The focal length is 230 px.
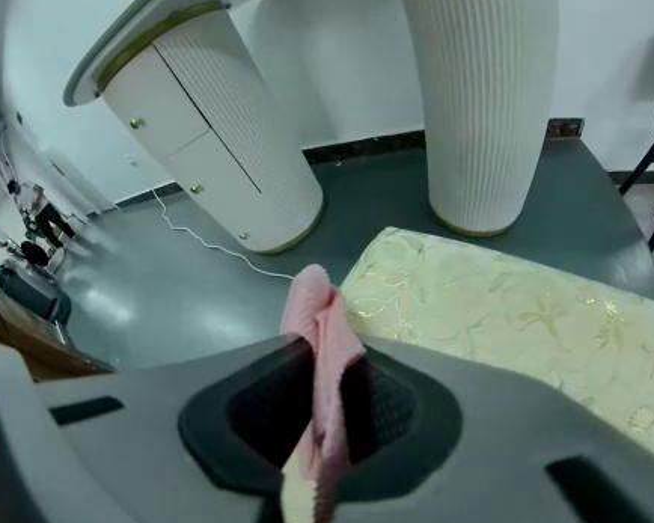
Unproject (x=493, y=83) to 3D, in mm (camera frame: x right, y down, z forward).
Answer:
(274, -272, 243)

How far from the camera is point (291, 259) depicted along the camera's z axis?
0.79m

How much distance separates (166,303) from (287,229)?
2.306 feet

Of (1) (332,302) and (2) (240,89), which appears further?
(2) (240,89)

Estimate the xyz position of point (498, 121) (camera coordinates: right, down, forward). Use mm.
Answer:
(310, -235, 295)

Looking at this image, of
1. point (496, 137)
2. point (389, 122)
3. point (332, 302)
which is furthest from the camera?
point (389, 122)

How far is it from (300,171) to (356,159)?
369 millimetres

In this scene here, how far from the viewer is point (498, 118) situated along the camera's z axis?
0.954ft

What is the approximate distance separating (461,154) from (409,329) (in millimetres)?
432

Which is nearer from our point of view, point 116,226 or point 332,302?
point 332,302

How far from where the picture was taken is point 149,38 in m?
0.23

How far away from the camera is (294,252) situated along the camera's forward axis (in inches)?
31.44

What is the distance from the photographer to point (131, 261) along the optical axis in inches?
49.45

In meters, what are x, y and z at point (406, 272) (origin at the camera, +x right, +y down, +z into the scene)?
(0.057, 0.009, 0.161)

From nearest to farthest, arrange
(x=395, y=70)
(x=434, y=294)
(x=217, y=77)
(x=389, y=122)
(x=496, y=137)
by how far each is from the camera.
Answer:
(x=434, y=294) → (x=496, y=137) → (x=217, y=77) → (x=395, y=70) → (x=389, y=122)

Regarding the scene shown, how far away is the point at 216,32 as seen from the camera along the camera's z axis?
31.2 cm

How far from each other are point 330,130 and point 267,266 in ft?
2.05

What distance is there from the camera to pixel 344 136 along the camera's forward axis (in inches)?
34.46

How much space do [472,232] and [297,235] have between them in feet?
1.82

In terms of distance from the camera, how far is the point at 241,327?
0.73m

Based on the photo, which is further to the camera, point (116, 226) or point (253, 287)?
point (116, 226)

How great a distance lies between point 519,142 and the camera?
1.042 ft

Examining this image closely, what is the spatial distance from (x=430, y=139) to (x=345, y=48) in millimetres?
475
